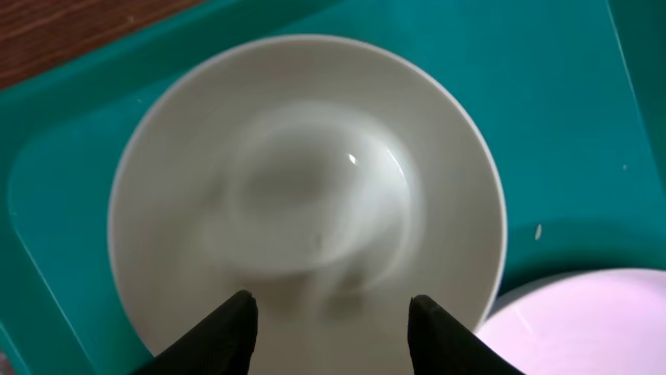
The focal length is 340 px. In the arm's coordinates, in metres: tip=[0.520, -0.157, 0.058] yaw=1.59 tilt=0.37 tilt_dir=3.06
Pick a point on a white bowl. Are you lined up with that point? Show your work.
White bowl: pixel (306, 193)
Where the gripper would land: (328, 254)
Error right in the picture ≈ -0.009 m
Error up in the picture ≈ 0.027 m
Picture right, in the arm's axes = (cos(yaw), sin(yaw)) = (cos(1.59), sin(1.59)) = (-0.019, 1.000)
Picture up, in the arm's axes = (-sin(yaw), cos(yaw)) = (-1.000, -0.019)
Move = error right × picture right + error up × picture up = -0.009 × (-0.019, 1.000) + 0.027 × (-1.000, -0.019) = (-0.027, -0.010) m
New position = tip + move = (0.520, -0.157) + (-0.027, -0.010) = (0.493, -0.167) m
Length of the move = √((-0.027)² + (-0.010)²) = 0.029 m
Lined up (within 0.02 m)? 0.029 ≥ 0.02, so no
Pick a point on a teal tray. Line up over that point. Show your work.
Teal tray: pixel (523, 56)
Where the gripper would land: (328, 254)
Error right in the picture ≈ 0.084 m
Error up in the picture ≈ 0.087 m
Picture right, in the arm's axes = (cos(yaw), sin(yaw)) = (cos(1.59), sin(1.59)) = (-0.019, 1.000)
Picture up, in the arm's axes = (-sin(yaw), cos(yaw)) = (-1.000, -0.019)
Move = error right × picture right + error up × picture up = 0.084 × (-0.019, 1.000) + 0.087 × (-1.000, -0.019) = (-0.089, 0.082) m
New position = tip + move = (0.520, -0.157) + (-0.089, 0.082) = (0.431, -0.075) m
Length of the move = √((-0.089)² + 0.082²) = 0.121 m
Lined up to begin with (within 0.02 m)? 0.121 ≥ 0.02, so no
